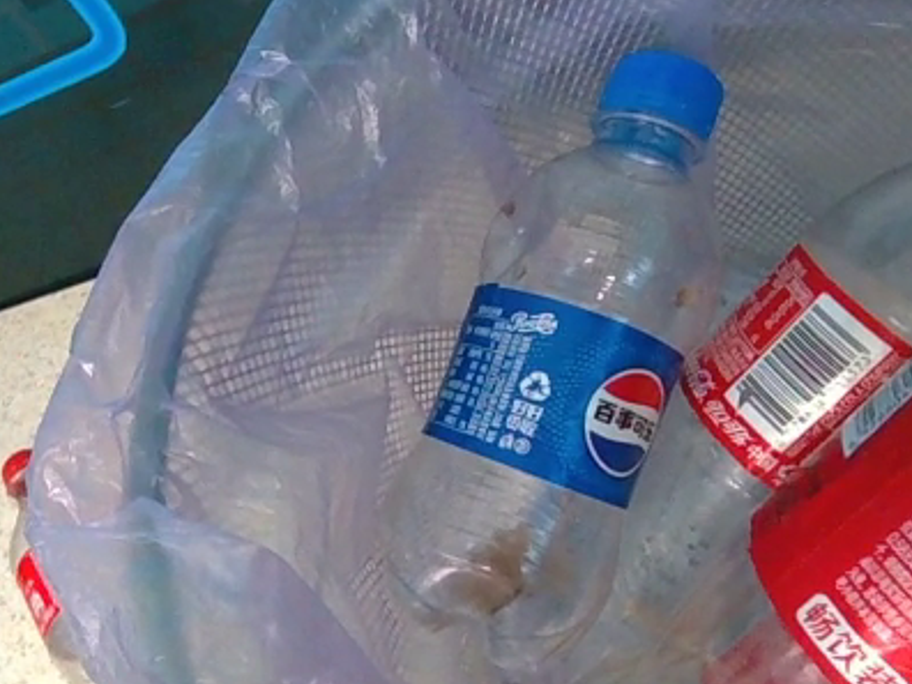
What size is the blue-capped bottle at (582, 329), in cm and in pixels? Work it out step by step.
Real size ≈ 15.2 cm
Opposite edges: (471, 619), (686, 58)
Apparent size = √((686 - 471)² + (619 - 58)²) = 601 px
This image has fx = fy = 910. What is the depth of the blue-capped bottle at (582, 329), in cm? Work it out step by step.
Distance = focal length × real size / apparent size = 910 × 15.2 / 601 = 23.0 cm
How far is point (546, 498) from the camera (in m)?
0.21
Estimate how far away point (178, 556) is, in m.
0.15
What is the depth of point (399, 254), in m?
0.24
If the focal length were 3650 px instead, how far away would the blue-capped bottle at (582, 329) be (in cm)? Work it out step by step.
Distance = focal length × real size / apparent size = 3650 × 15.2 / 601 = 92.3 cm
